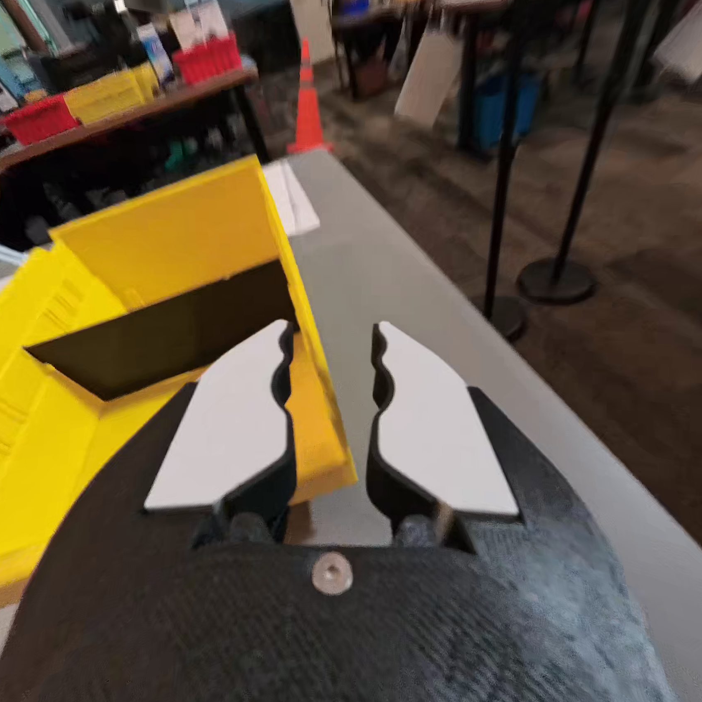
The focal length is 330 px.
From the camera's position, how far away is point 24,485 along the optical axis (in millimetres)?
195

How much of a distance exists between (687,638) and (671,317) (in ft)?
4.307

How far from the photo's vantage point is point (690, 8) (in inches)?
81.80

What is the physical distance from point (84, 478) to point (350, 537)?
196 mm

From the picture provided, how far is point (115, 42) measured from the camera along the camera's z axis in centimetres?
203.2

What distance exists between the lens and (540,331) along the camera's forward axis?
116.0 centimetres

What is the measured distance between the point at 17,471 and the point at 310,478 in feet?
0.621

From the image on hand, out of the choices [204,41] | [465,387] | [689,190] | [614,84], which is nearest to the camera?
[465,387]

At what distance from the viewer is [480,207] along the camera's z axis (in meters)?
1.724

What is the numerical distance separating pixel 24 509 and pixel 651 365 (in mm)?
1335

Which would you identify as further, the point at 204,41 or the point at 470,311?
the point at 204,41

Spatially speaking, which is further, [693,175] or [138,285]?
[693,175]

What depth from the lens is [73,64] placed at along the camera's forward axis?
6.249ft

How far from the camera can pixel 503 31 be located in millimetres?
1841

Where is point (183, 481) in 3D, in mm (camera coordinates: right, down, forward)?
(-34, 26, 67)

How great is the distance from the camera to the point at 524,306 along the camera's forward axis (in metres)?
1.248

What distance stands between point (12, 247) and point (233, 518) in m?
2.703

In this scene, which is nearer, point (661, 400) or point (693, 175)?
point (661, 400)

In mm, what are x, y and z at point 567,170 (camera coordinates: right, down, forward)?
(1139, -955, 1799)

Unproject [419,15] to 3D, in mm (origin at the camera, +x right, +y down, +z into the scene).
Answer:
(719, -3532, 3463)

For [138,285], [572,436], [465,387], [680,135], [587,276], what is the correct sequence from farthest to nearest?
[680,135] > [587,276] > [138,285] > [572,436] > [465,387]

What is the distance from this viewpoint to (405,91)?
6.947 ft

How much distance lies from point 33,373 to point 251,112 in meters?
1.943
